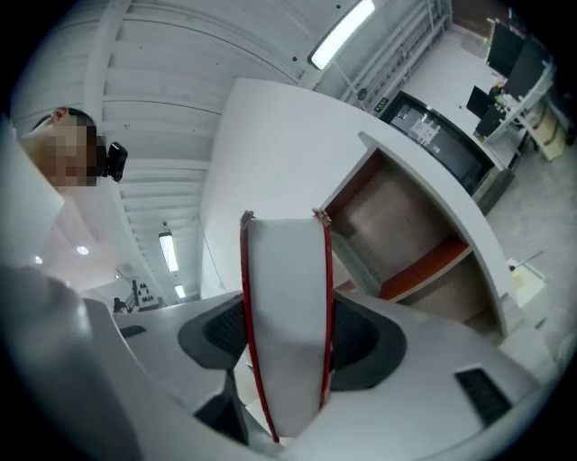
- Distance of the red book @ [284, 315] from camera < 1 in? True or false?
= false
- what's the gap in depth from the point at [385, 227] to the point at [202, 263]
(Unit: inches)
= 85.1
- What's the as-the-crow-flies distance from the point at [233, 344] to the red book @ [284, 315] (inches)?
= 1.4
